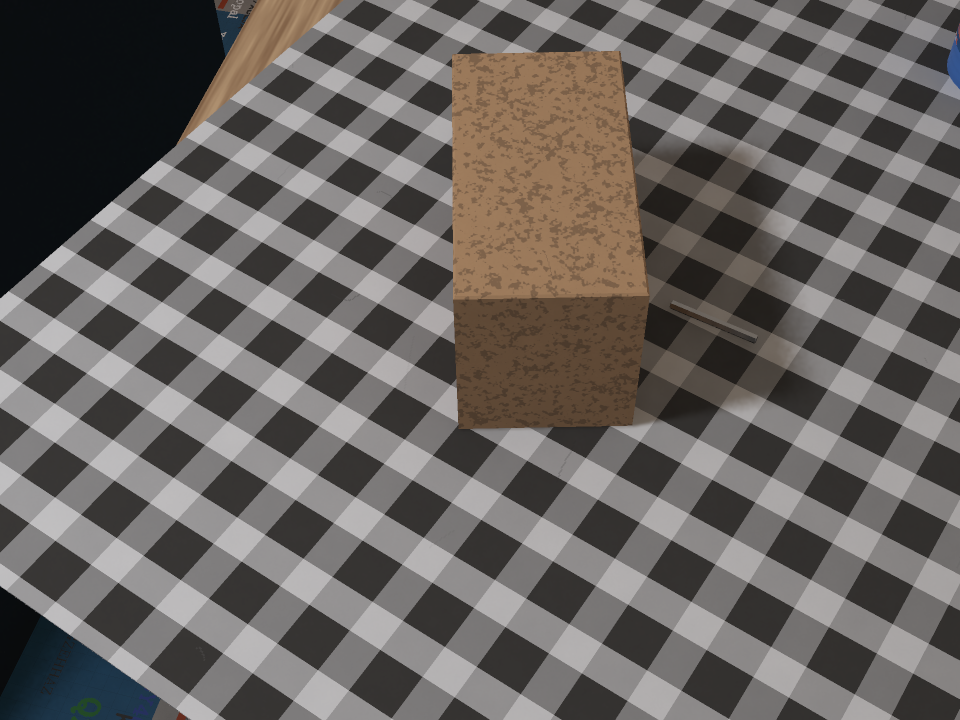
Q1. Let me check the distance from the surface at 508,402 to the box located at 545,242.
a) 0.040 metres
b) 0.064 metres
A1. b) 0.064 metres

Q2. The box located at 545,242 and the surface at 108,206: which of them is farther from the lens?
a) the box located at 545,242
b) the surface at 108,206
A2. b) the surface at 108,206

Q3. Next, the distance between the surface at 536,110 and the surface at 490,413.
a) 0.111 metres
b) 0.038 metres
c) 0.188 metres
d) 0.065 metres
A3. a) 0.111 metres

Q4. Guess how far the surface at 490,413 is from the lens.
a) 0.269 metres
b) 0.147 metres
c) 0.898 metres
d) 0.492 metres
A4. d) 0.492 metres

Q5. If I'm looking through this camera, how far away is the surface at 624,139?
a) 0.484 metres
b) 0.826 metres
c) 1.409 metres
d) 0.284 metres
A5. a) 0.484 metres

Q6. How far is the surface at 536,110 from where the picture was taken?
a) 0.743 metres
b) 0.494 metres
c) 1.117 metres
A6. b) 0.494 metres

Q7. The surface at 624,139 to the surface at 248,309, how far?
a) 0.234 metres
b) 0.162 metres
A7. b) 0.162 metres

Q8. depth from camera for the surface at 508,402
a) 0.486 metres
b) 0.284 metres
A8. a) 0.486 metres

